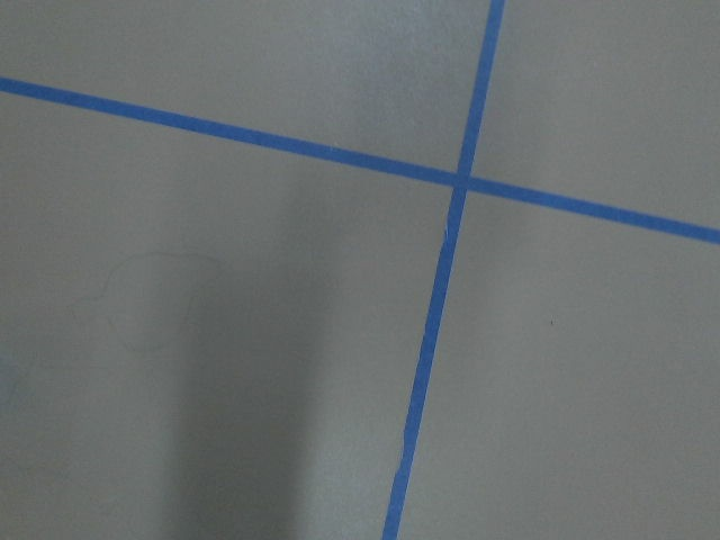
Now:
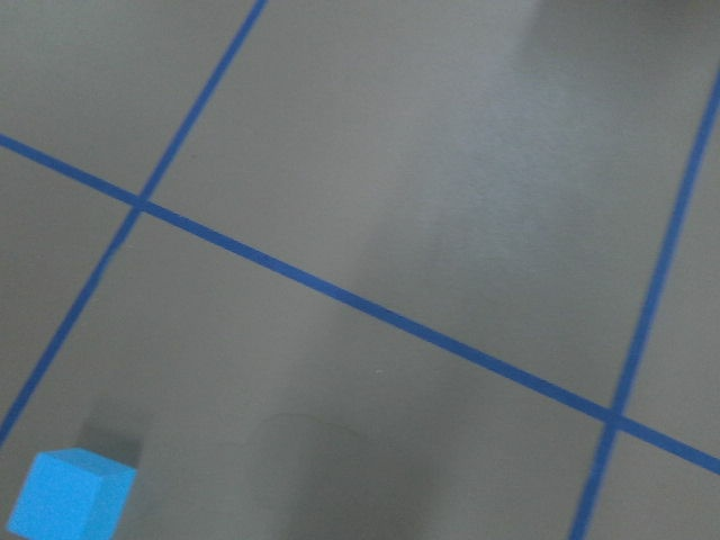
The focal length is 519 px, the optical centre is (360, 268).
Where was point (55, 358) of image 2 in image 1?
out of view
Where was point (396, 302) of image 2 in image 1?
[228, 113]
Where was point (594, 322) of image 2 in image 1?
[431, 92]
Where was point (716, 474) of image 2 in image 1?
[560, 210]
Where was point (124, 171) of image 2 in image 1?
out of view
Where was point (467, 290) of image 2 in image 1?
[299, 86]
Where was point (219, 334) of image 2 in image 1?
[49, 188]
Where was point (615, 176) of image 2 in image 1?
out of view
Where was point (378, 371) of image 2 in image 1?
[225, 188]
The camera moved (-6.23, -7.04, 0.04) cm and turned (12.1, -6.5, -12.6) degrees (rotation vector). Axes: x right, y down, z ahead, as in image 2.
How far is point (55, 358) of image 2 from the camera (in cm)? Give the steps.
In image 1: out of view, so can't triangulate
Depth by eye ~ 40.6 cm
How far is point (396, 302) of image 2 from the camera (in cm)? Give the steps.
In image 1: (228, 113)
Lens distortion: small
Without the rotation = (228, 113) rotated by (-12.1, 6.5, 12.6) degrees = (316, 211)
Shift in y = 211 - 302 = -91 px
Pixels from centre = 211 - 268 = -57 px
Depth = (focal length * move down - pixels from centre * move ahead) / shift = (519 * (-7.04) - (-57) * 0.04) / (-91) = (-3653.76 - (-2.28)) / (-91) = -3651.48 / (-91) = 40.1 cm
